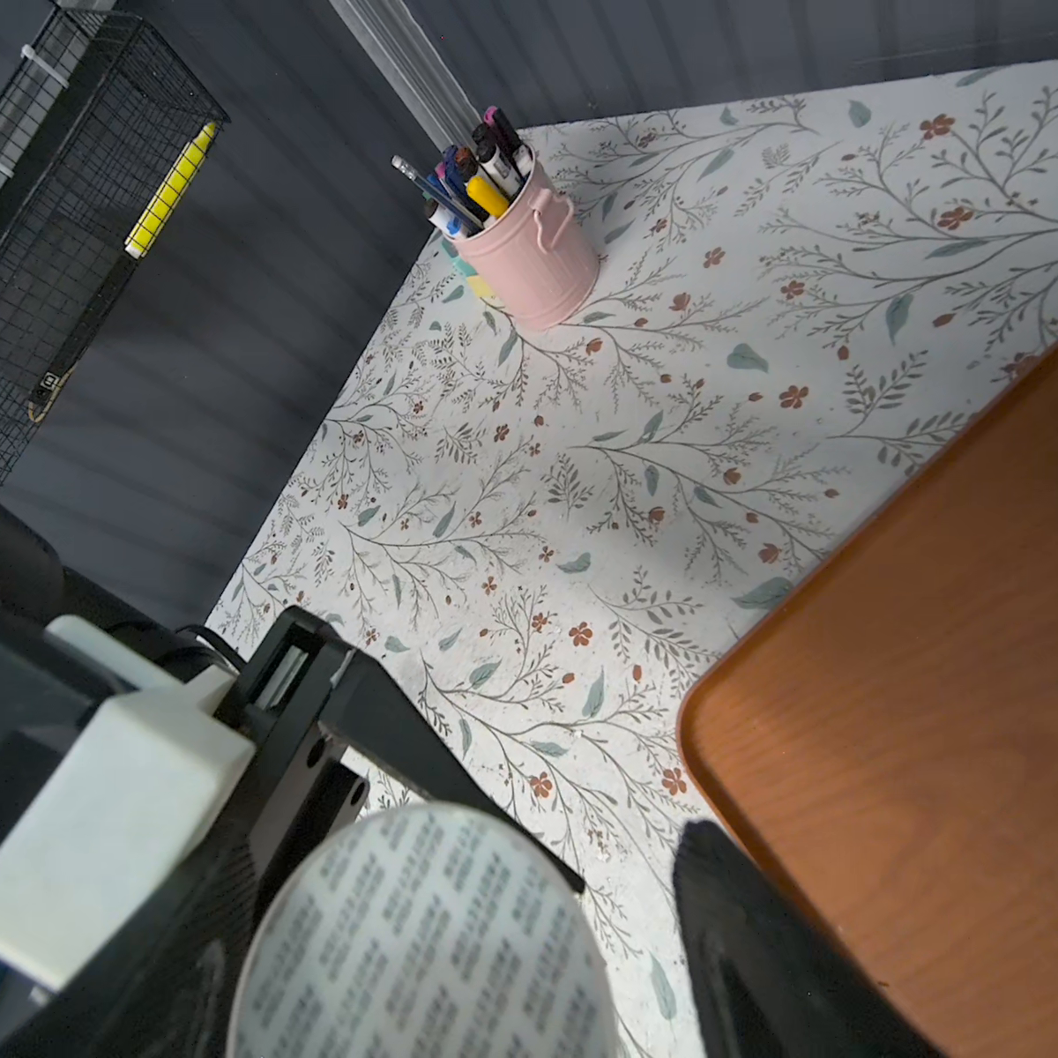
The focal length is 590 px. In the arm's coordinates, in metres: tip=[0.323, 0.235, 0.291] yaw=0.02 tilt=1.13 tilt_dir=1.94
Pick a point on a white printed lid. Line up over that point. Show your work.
White printed lid: at (424, 949)
Spot straight below the gripper: (475, 857)
Gap right in the image ~ -0.003 m
Gap up in the image ~ -0.011 m
Image right, in the arm's axes = (cos(yaw), sin(yaw)) = (cos(0.02), sin(0.02)) = (1.000, 0.020)
Image up, in the arm's axes = (-sin(yaw), cos(yaw)) = (-0.020, 1.000)
Move = gap right * image right + gap up * image up = -0.003 * (1.000, 0.020) + (-0.011) * (-0.020, 1.000) = (-0.003, -0.011) m
New position = tip + move = (0.323, 0.235) + (-0.003, -0.011) = (0.320, 0.224) m
Distance to move = sqrt((-0.003)**2 + (-0.011)**2) = 0.011 m
Lined up before the move (within 0.02 m)? 0.011 < 0.02, so yes
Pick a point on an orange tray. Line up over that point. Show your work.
Orange tray: at (1018, 740)
Spot straight below the gripper: (475, 857)
Gap right in the image ~ 0.099 m
Gap up in the image ~ 0.054 m
Image right, in the arm's axes = (cos(yaw), sin(yaw)) = (cos(0.02), sin(0.02)) = (1.000, 0.020)
Image up, in the arm's axes = (-sin(yaw), cos(yaw)) = (-0.020, 1.000)
Move = gap right * image right + gap up * image up = 0.099 * (1.000, 0.020) + 0.054 * (-0.020, 1.000) = (0.098, 0.056) m
New position = tip + move = (0.323, 0.235) + (0.098, 0.056) = (0.421, 0.291) m
Distance to move = sqrt(0.098**2 + 0.056**2) = 0.113 m
Lined up before the move (within 0.02 m)? 0.113 >= 0.02, so no
